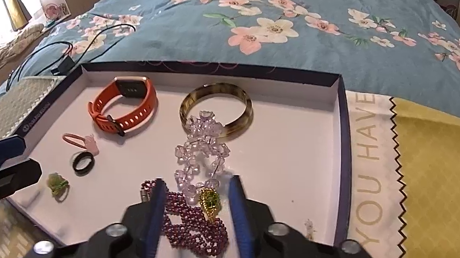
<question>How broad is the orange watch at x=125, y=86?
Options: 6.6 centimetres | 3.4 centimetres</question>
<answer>6.6 centimetres</answer>
